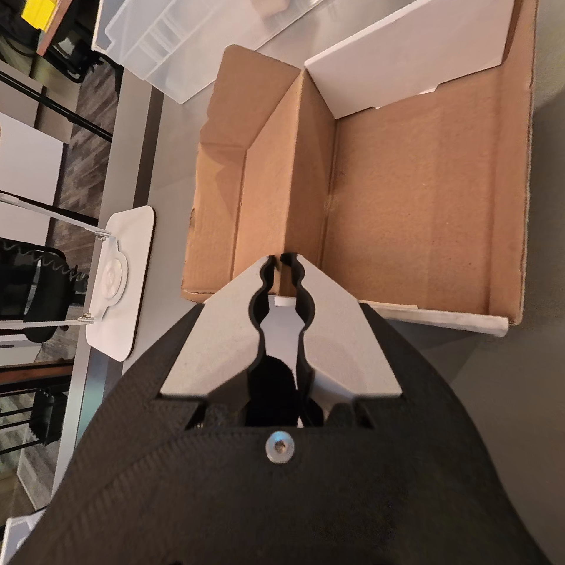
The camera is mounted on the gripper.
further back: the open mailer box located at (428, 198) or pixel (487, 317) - the open mailer box located at (428, 198)
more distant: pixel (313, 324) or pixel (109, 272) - pixel (109, 272)
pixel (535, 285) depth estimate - 119 mm
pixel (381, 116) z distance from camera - 172 mm
